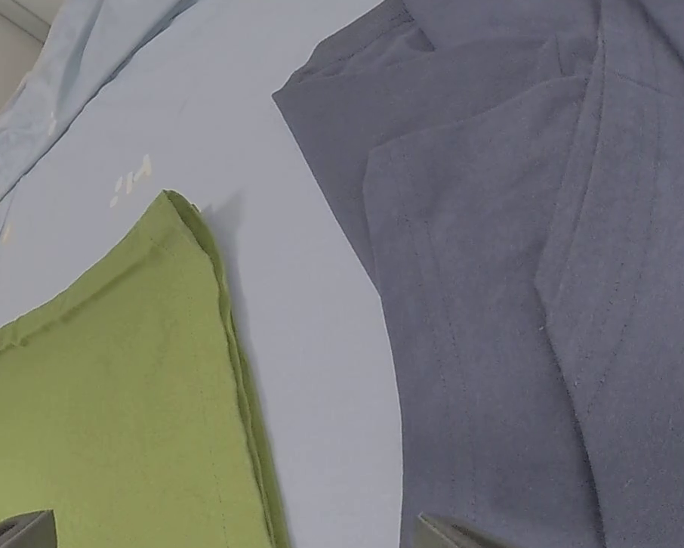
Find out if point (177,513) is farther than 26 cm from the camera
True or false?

false

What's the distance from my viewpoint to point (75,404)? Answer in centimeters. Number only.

18.8

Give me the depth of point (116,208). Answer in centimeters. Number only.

27.3

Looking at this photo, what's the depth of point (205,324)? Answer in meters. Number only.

0.178

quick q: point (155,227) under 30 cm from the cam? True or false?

true

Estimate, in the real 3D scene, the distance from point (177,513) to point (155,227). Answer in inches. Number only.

6.2

